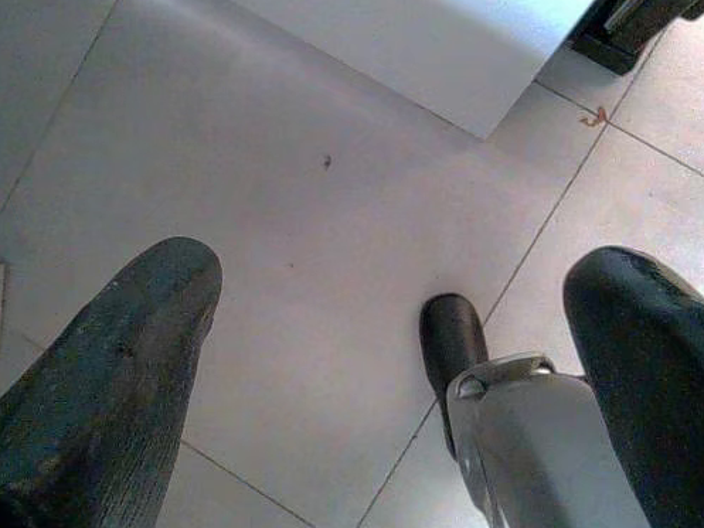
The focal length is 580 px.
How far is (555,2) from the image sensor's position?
0.926 ft

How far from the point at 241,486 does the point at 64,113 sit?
50.1 centimetres

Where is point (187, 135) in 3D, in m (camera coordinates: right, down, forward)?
(-0.195, -0.154, 0.677)

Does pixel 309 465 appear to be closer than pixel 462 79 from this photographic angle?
No

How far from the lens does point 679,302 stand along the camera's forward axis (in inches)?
3.10

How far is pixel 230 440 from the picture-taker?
676 mm

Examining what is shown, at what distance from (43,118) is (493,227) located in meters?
0.56

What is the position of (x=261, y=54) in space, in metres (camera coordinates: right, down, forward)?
(-0.105, -0.245, 0.660)

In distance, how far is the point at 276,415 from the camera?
668mm

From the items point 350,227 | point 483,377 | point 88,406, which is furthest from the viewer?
point 350,227

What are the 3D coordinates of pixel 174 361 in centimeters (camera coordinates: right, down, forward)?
(-2.5, 1.4, 8.2)

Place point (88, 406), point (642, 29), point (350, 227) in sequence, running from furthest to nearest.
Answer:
point (350, 227) > point (642, 29) > point (88, 406)

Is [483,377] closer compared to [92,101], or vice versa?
[483,377]

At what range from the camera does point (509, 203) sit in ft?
2.08

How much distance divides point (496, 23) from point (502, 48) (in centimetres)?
3.0

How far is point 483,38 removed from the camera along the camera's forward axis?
0.37 metres

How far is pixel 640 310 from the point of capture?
0.08 meters

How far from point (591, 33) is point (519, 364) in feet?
1.26

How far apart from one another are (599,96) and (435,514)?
1.648ft

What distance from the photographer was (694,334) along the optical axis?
7.2 cm

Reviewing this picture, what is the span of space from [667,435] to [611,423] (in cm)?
1.8

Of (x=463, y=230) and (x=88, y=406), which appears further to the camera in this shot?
(x=463, y=230)

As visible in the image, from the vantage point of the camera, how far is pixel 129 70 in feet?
2.26
